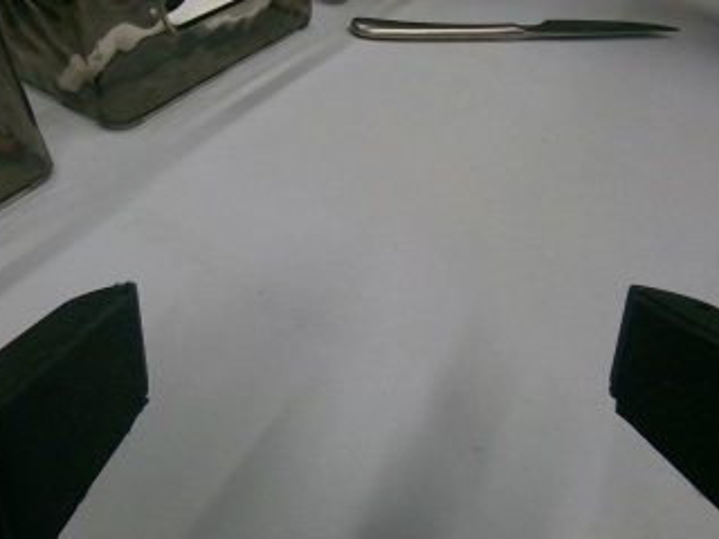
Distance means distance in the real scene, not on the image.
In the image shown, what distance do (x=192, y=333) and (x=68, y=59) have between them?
12.5 centimetres

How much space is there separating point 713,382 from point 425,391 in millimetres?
82

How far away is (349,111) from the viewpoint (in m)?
0.237

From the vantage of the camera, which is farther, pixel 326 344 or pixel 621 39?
pixel 621 39

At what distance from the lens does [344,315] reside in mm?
161

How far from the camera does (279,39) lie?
0.894 feet

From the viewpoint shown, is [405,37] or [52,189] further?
[405,37]

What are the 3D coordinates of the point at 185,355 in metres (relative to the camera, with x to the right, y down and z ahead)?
(-0.052, 0.026, 0.142)

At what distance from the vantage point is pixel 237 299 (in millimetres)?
158

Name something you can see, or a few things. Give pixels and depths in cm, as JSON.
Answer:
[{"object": "knife", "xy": [515, 28], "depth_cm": 32.0}]

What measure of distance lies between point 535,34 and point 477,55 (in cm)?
5.7

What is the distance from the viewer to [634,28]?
354 millimetres

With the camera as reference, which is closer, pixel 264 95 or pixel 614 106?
pixel 264 95

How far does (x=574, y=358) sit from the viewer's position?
0.541ft

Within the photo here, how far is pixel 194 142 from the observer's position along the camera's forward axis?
0.205 metres

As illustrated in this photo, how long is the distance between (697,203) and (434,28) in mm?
175

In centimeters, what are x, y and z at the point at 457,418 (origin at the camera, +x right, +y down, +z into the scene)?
(2.8, 4.4, 14.4)

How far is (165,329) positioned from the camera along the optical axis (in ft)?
0.483
